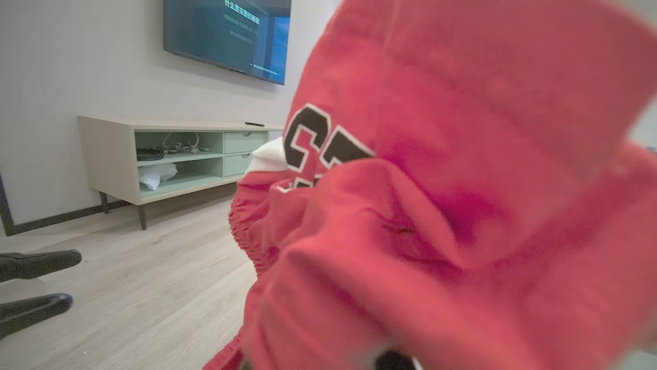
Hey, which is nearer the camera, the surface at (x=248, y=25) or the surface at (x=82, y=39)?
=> The surface at (x=82, y=39)
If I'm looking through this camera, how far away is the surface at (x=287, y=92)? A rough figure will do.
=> 262 centimeters
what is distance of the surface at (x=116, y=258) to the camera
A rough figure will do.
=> 102 centimeters
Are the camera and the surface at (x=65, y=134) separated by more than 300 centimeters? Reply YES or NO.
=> NO
